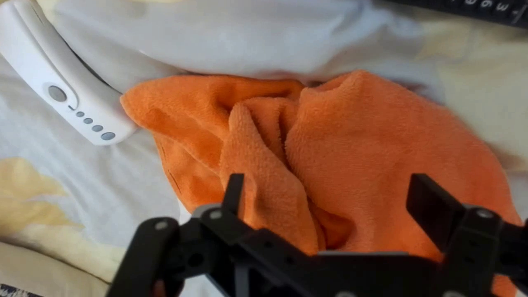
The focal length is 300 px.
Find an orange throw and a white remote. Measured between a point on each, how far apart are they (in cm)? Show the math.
Orange throw: pixel (371, 136), depth ≈ 21.3 cm
White remote: pixel (62, 74), depth ≈ 24.1 cm
Gap across the image ≈ 24.1 cm
Depth gap = 24.1 − 21.3 = 2.8 cm
Total distance = √(gap across the image² + depth gap²) = √(24.1² + 2.8²) = 24.3 cm
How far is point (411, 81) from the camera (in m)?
0.235
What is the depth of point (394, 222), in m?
0.226
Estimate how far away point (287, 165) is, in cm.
21.0
